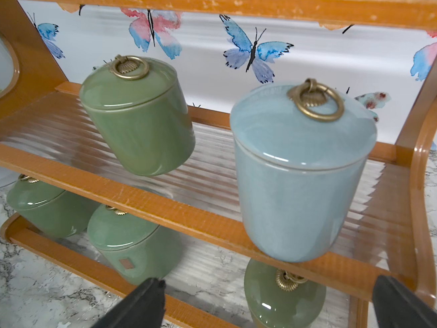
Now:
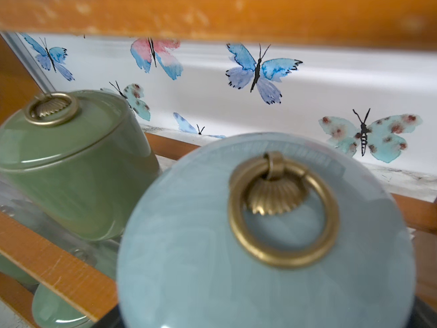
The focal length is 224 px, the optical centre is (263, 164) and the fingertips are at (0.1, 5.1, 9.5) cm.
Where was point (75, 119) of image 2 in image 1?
[146, 77]
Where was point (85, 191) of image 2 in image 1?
[148, 133]
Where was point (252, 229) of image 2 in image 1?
[306, 108]
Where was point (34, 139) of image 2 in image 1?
[118, 88]
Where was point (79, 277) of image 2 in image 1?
[143, 198]
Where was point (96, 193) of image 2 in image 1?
[154, 136]
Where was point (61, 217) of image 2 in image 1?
[125, 154]
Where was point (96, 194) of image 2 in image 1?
[154, 136]
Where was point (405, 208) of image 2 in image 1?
[375, 149]
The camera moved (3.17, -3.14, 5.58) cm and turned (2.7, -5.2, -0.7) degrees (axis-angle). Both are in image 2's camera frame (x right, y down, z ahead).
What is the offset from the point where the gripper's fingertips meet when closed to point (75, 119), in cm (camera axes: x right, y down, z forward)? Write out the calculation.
Match in image 1: (146, 77)
Lens distortion: small
With the camera's turn undone = (146, 77) rotated by (-2.7, 5.2, 0.7) degrees = (173, 91)
Shift in x = 173 - 75 = 98 px
Pixels from centre = 173 - 263 = -90 px
Depth = (focal length * move right - pixels from centre * move ahead) / shift = (224 * 3.17 - (-90) * 5.58) / 98 = (710.08 - (-502.2)) / 98 = 1212.28 / 98 = 12.4 cm
Right of the camera ≈ -10.5 cm
Down from the camera ≈ -2.3 cm
Offset = (right, down, depth) - fingertips = (-10.5, -2.3, 12.4) - (0.1, 5.1, 9.5) = (-10.6, -7.4, 2.9) cm
Would the fingertips close on that exact spot? no
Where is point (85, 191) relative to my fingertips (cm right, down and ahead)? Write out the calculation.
Match in image 1: (148, 133)
Lens distortion: small
With the camera's turn undone = (148, 133) rotated by (-2.7, 5.2, 0.7) degrees = (173, 144)
Shift in x = 173 - 85 = 88 px
Pixels from centre = 173 - 263 = -90 px
Depth = (focal length * move right - pixels from centre * move ahead) / shift = (224 * 3.17 - (-90) * 5.58) / 88 = (710.08 - (-502.2)) / 88 = 1212.28 / 88 = 13.8 cm
Right of the camera = (x - centre x) * depth / focal length = (85 - 263) * 13.8 / 224 = -11.0 cm
Down from the camera = (y - centre y) * depth / focal length = (191 - 164) * 13.8 / 224 = 1.7 cm
Offset = (right, down, depth) - fingertips = (-11.0, 1.7, 13.8) - (0.1, 5.1, 9.5) = (-11.1, -3.4, 4.3) cm
Would the fingertips close on that exact spot? no
